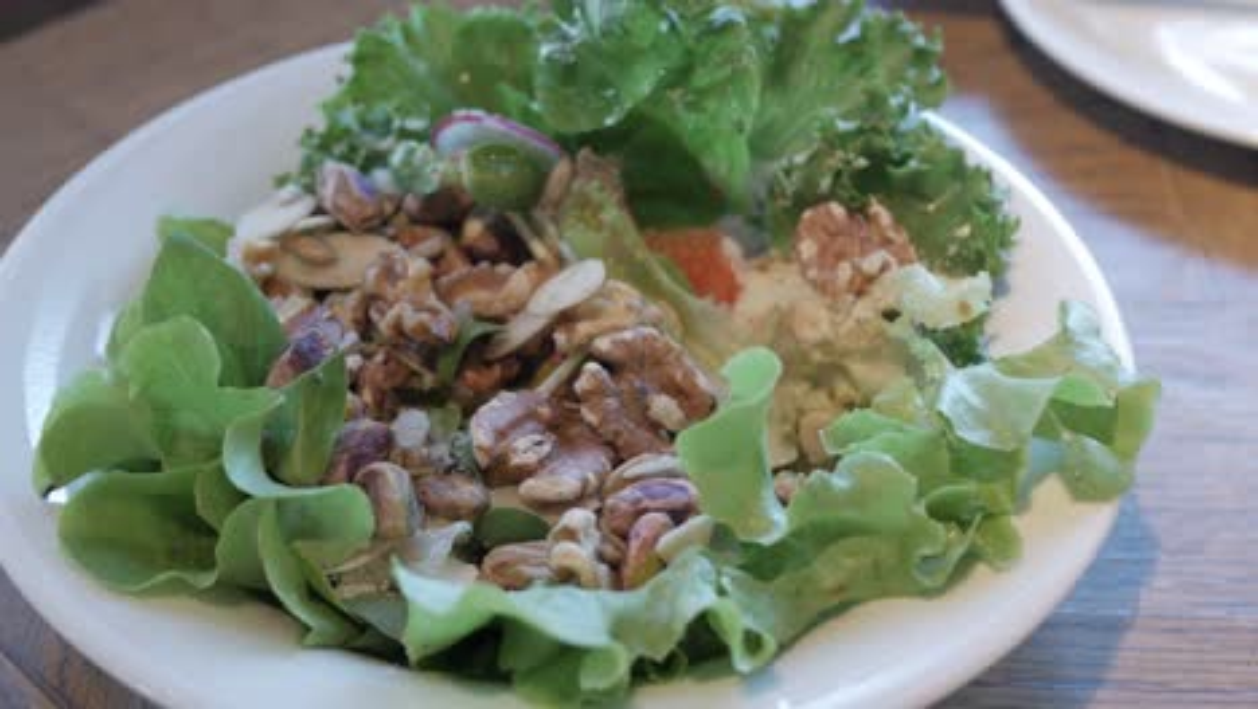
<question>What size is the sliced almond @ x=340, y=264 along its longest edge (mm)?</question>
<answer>Maybe 28 mm.</answer>
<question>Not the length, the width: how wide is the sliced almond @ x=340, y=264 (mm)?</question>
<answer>Best guess: 13 mm.</answer>
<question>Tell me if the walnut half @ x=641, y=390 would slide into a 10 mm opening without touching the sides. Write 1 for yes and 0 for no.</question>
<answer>0</answer>
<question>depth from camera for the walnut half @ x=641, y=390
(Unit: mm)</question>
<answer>Approximately 457 mm.</answer>
